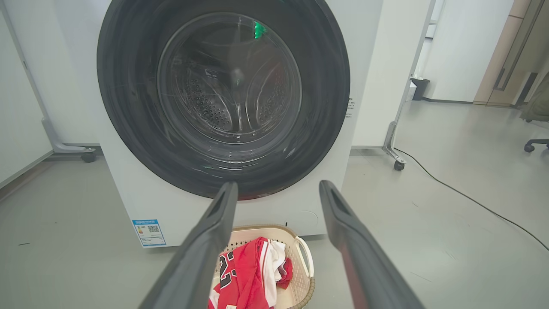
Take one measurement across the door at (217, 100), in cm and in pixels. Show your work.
Real size ≈ 42.4 cm
Edges: (103, 100), (347, 100)
Size in pixels = 347 − 103 = 244 px
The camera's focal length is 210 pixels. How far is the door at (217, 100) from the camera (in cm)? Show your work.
Distance = focal length × real size / size in pixels = 210 × 42.4 / 244 = 36.5 cm
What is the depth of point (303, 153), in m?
0.448
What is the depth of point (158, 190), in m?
0.488
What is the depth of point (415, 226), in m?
0.797
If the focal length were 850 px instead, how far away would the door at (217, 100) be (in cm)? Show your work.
Distance = focal length × real size / size in pixels = 850 × 42.4 / 244 = 147.7 cm
